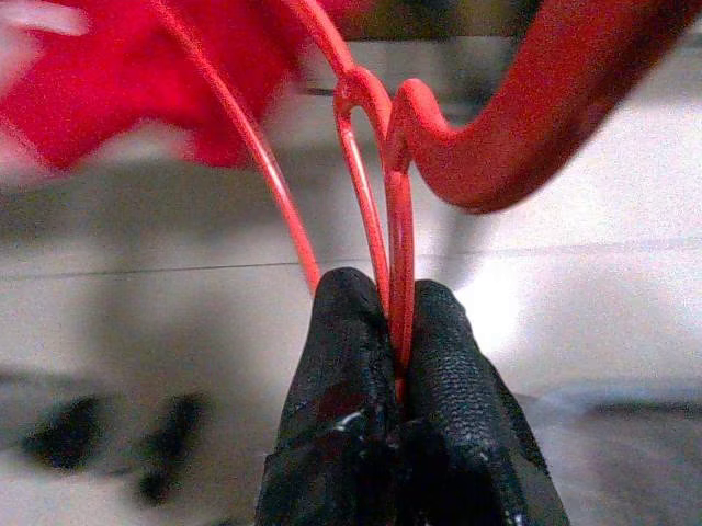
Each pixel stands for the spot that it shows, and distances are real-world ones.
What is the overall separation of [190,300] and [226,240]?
0.475ft

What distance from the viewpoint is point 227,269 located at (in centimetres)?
90.1

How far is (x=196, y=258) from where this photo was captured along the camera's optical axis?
917mm

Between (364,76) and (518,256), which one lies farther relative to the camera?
(518,256)

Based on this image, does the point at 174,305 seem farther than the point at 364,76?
Yes

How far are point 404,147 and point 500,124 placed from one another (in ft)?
0.059

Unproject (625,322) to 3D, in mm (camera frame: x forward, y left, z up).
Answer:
(819, -526, -124)

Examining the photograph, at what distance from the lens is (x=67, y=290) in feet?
2.955

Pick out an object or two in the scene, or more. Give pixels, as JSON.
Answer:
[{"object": "hanger", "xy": [378, 186]}]

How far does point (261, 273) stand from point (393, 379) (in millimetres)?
844

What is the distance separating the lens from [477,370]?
6.3cm

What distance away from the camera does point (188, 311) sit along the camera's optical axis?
868mm

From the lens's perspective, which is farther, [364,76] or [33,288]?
[33,288]

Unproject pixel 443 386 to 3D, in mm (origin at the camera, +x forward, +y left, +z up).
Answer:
(61, -14, -18)

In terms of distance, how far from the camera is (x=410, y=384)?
6.4 centimetres

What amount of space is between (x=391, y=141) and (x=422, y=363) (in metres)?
0.033

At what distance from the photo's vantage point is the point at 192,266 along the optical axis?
2.982ft

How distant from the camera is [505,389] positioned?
0.065m
